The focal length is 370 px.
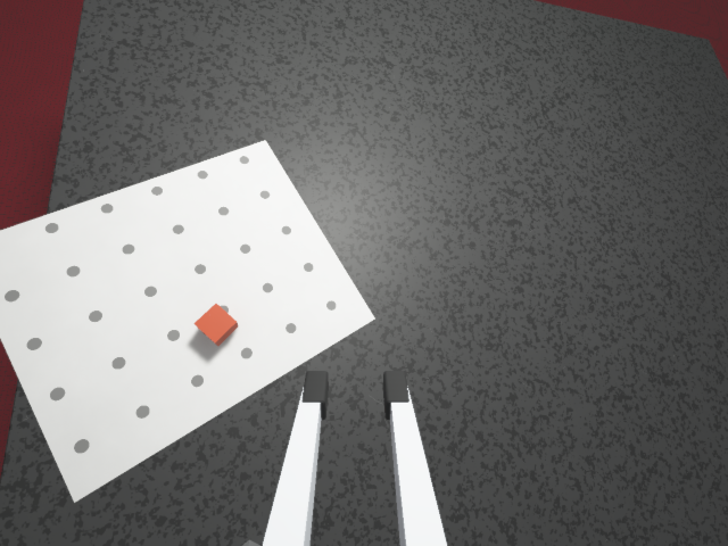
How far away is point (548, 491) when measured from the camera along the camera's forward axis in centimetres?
41.1

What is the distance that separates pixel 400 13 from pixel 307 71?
0.689ft

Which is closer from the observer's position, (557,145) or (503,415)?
(503,415)

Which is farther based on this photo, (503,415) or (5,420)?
(5,420)

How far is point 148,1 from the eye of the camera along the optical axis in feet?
1.561

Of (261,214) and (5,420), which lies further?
(5,420)

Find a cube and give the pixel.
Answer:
(216, 324)

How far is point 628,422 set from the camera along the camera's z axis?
46.5 centimetres

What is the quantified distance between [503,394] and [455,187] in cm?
27.2

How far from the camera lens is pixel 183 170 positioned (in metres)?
0.418

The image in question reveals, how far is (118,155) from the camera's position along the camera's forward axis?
40.5 centimetres

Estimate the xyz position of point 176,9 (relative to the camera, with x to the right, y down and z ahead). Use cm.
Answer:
(-24.3, -34.2, 48.3)

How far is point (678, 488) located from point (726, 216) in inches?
18.58

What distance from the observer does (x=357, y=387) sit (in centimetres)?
39.3

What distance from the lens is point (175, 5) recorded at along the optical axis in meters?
0.485

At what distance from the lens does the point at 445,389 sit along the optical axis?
0.417m

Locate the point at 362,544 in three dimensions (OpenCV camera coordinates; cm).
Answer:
(-0.2, 25.5, 35.0)

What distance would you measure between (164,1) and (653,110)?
0.816 m
